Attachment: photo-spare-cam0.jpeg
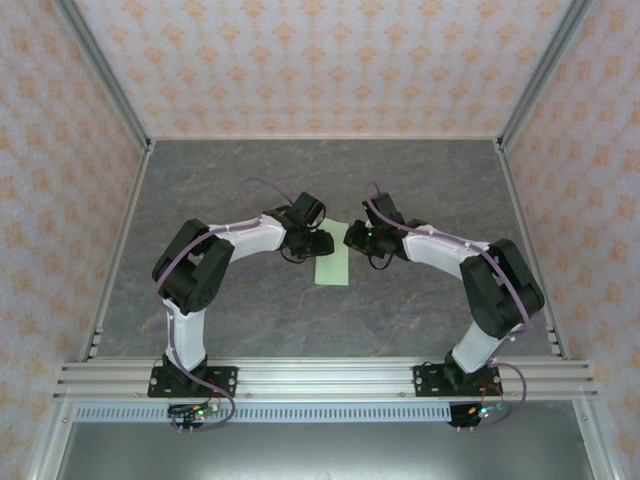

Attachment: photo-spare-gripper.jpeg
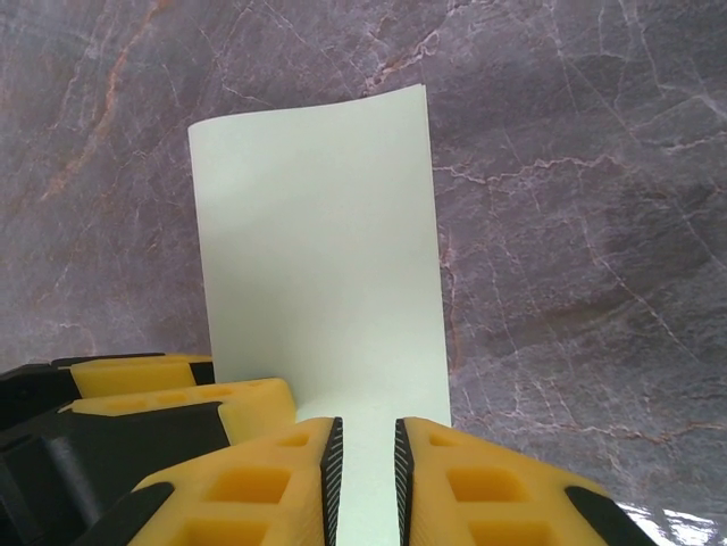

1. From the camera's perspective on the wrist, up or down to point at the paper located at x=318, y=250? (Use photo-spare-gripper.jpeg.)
Up
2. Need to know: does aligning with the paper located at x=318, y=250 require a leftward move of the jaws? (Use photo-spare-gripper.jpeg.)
Yes
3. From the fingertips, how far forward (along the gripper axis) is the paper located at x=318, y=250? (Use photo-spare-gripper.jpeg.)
7.3 centimetres
